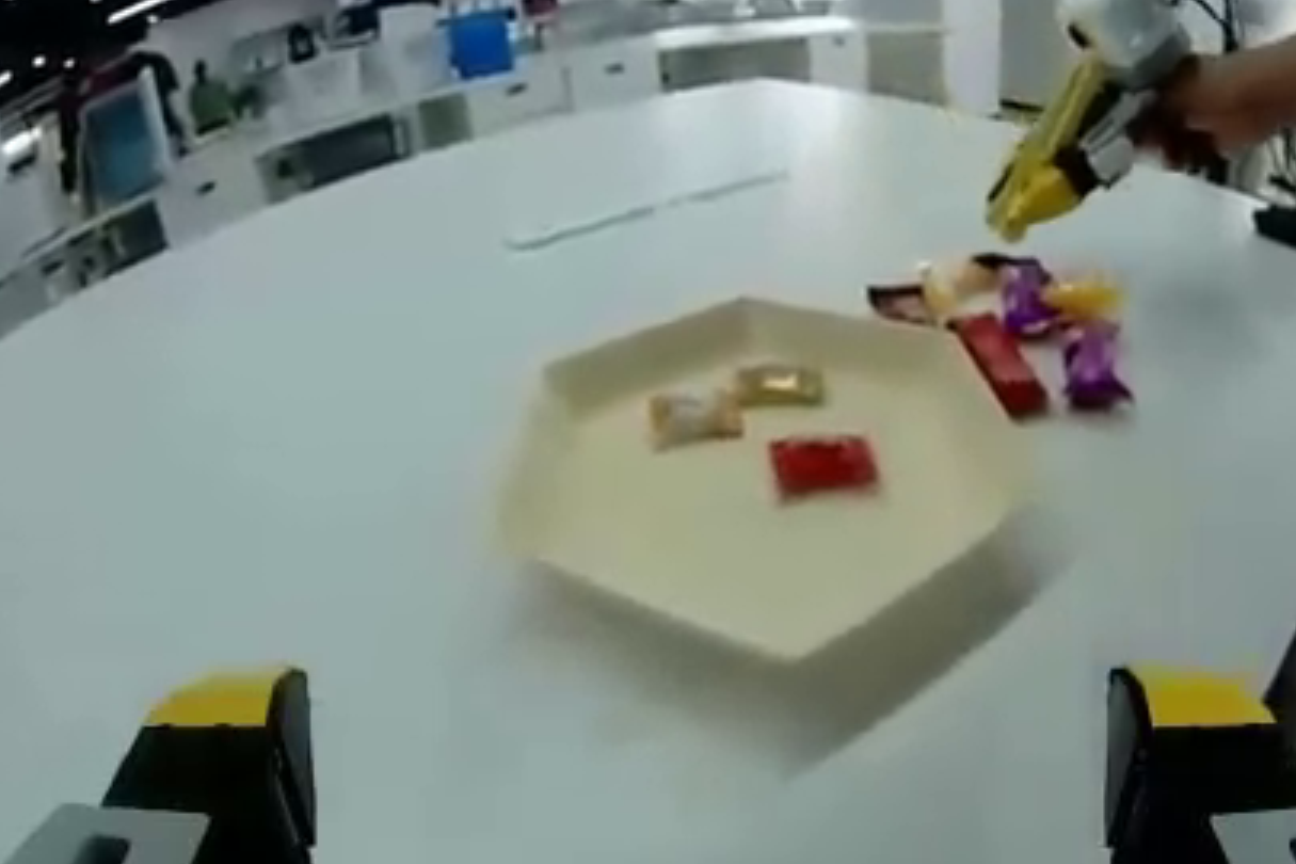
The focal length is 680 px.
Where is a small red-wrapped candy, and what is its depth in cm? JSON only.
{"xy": [814, 465], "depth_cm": 27.4}
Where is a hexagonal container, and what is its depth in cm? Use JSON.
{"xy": [686, 536], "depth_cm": 25.6}
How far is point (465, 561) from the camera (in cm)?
25.8
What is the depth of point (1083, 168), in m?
0.363
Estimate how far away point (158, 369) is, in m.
0.448
